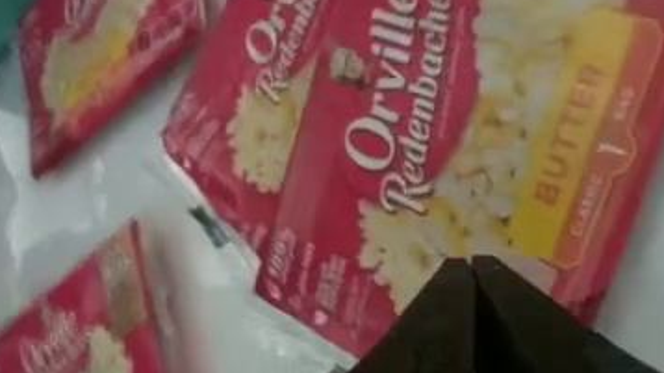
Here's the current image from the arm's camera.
The range from the camera to the spot at (642, 166) is 13 cm.
The segment joining the butter bag at (507, 101) and the spot at (229, 143) has a length of 11 cm.
Between the spot at (353, 154) and the butter bag at (507, 101), the one closer to the camera is the butter bag at (507, 101).
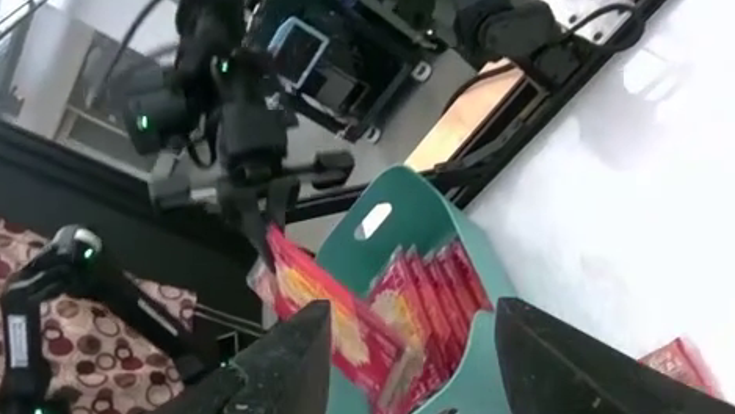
The range from the camera to the spot at (372, 145) is 281 cm.
The segment joining the spot at (712, 273) and the spot at (510, 272) has a length of 18 cm.
Between the spot at (245, 85) and the spot at (323, 91), the one closer to the camera is the spot at (245, 85).
